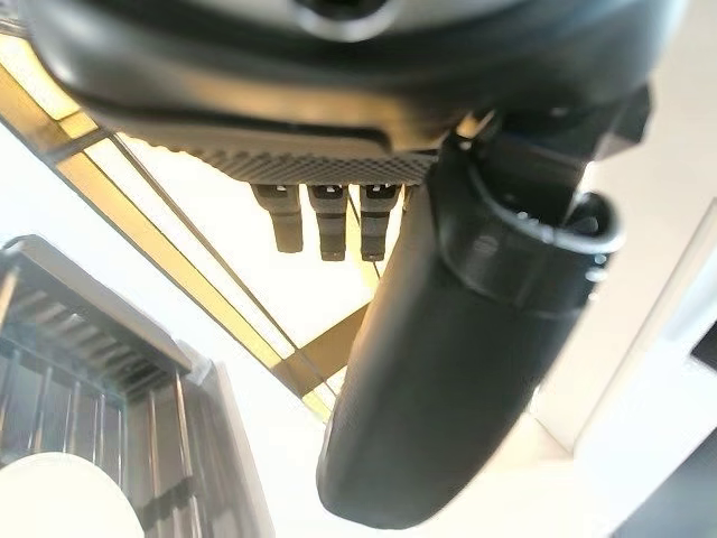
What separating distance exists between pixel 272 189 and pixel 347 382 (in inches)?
2.91

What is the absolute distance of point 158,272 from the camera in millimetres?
463

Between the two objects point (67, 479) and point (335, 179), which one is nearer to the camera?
point (335, 179)

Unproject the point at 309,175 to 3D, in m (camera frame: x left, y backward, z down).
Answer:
(0.015, -0.082, -0.026)

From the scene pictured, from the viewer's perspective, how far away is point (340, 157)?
0.07 metres

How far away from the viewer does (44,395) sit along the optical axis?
33.0 cm

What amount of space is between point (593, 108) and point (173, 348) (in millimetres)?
495

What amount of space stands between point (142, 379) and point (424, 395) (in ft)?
1.55

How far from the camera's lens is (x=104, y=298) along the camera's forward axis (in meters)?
0.36

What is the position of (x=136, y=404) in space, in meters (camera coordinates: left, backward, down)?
(0.289, -0.422, 0.145)

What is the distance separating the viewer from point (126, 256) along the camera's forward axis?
1.348 ft

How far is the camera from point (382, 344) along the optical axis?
67 millimetres

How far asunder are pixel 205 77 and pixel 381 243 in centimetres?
11.5

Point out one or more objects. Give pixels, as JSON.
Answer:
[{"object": "sink plate", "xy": [56, 498]}]

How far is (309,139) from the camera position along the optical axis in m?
0.06

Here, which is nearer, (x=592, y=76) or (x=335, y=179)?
(x=592, y=76)

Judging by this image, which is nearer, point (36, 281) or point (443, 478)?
point (443, 478)

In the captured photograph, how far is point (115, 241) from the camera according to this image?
40.3 cm
